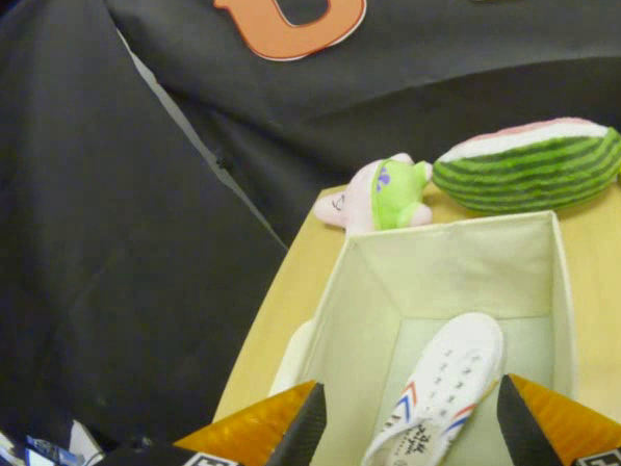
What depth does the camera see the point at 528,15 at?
Maybe 38.2 cm.
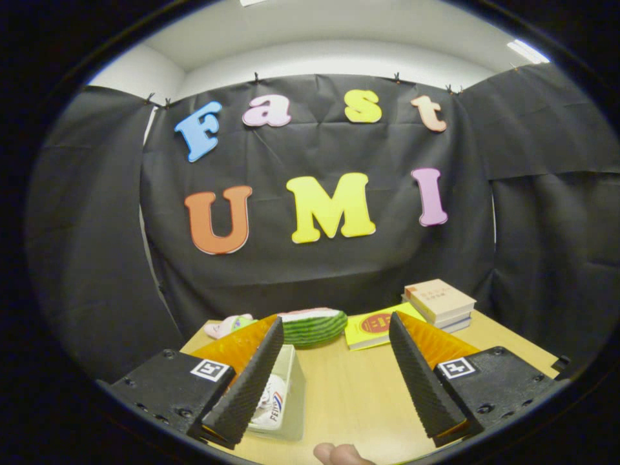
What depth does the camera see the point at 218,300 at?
Maybe 86.3 cm.
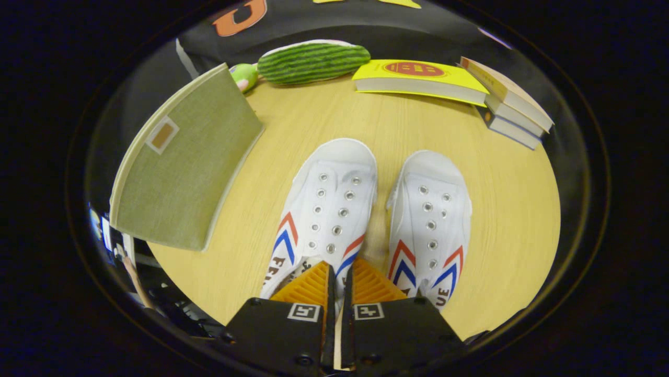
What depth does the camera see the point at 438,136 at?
Maybe 22.0 cm.
